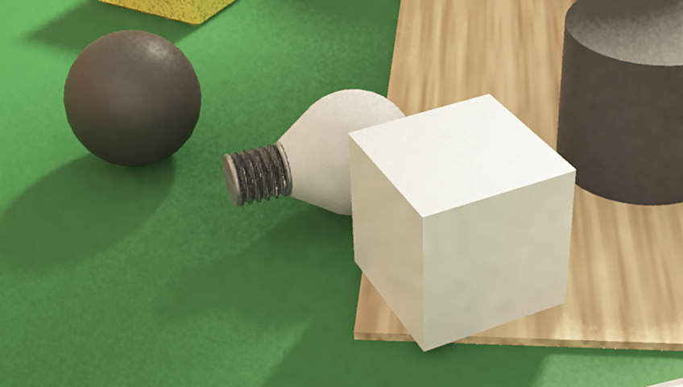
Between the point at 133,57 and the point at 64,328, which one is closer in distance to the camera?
the point at 64,328

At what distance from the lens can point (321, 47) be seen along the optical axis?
1.538 feet

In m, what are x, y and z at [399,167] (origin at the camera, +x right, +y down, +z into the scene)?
(0.015, -0.007, 0.312)

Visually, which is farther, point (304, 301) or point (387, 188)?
point (304, 301)

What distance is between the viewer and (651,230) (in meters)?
0.357

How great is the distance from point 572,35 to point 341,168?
0.081m

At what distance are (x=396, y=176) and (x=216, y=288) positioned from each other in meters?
0.072

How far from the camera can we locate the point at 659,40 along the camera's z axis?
352mm

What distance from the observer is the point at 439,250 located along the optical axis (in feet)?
0.988

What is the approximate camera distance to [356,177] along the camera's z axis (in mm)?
330

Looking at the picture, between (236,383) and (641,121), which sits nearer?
(236,383)

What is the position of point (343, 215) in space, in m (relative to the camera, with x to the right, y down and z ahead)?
(0.001, 0.007, 0.375)

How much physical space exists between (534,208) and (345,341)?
0.064 metres

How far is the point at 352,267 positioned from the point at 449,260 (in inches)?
2.16

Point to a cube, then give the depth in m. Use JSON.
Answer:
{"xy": [461, 218], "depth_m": 0.299}

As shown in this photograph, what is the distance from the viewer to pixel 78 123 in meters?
0.382

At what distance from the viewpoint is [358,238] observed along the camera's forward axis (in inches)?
13.51

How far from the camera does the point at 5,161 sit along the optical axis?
1.346ft

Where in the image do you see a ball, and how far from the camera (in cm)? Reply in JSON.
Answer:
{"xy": [132, 98], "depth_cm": 37.4}
